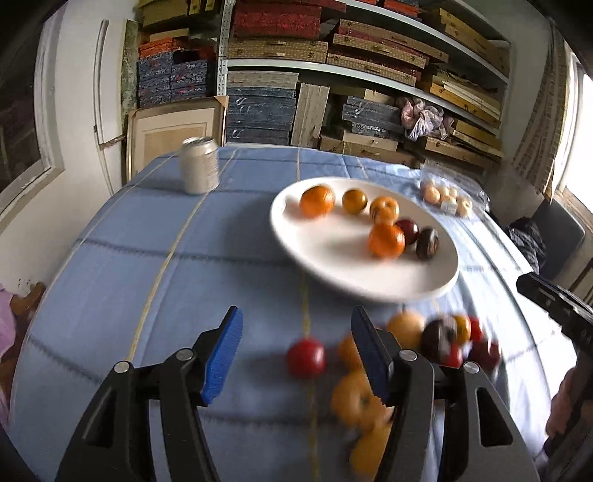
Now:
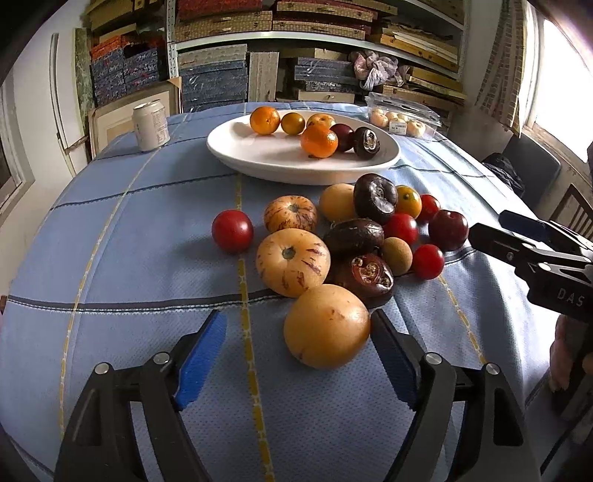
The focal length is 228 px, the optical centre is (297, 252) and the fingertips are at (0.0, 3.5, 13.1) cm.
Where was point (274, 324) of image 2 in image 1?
[339, 446]
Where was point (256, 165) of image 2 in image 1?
[324, 273]
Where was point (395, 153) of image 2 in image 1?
[455, 264]
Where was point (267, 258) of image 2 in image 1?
[343, 406]
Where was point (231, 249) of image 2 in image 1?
[304, 376]
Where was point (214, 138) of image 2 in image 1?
[277, 216]
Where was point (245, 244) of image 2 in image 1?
[318, 374]
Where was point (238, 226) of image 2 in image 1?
[314, 358]
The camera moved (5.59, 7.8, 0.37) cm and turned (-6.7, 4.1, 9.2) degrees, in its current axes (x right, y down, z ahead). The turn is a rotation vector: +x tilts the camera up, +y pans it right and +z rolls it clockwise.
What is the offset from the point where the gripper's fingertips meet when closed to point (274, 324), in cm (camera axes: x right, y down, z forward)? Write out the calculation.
In image 1: (339, 446)
Lens distortion: too large to triangulate
Depth ≈ 13.5 cm
Right of the camera ≈ -1.5 cm
Down from the camera ≈ 4.4 cm
From the fingertips = (right, down, depth) - fingertips = (-1.5, 4.4, 13.5) - (0.0, 3.5, 13.1) = (-1.5, 0.9, 0.4) cm
Between the fingers? maybe
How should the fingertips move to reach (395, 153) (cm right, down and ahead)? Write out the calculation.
In image 1: (455, 264)
Lens distortion: too large to triangulate
Depth ≈ 24.7 cm
Right of the camera ≈ 12.2 cm
Down from the camera ≈ -12.4 cm
From the fingertips = (right, down, depth) - fingertips = (12.2, -12.4, 24.7) - (0.0, 3.5, 13.1) = (12.2, -15.9, 11.6) cm
Between the fingers? no
